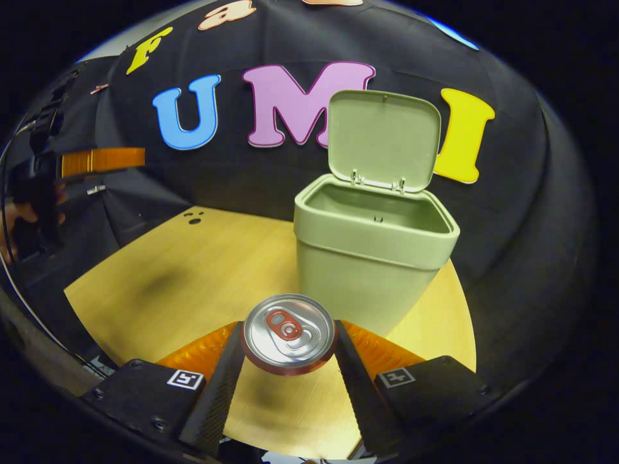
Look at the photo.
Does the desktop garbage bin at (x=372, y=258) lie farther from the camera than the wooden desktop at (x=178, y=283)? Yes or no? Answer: No
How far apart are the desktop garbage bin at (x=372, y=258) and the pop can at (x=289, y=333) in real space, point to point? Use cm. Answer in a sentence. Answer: Measured point to point, the desktop garbage bin at (x=372, y=258) and the pop can at (x=289, y=333) are 12.8 centimetres apart.
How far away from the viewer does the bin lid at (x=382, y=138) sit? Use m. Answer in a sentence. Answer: The bin lid at (x=382, y=138) is at a depth of 0.306 metres.
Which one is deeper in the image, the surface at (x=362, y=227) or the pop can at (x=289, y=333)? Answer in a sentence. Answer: As for the pop can at (x=289, y=333) and the surface at (x=362, y=227), the farther away is the surface at (x=362, y=227).
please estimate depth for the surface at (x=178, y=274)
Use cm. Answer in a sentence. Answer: The camera is separated from the surface at (x=178, y=274) by 45.5 centimetres.
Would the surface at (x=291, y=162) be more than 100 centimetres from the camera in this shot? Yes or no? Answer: No
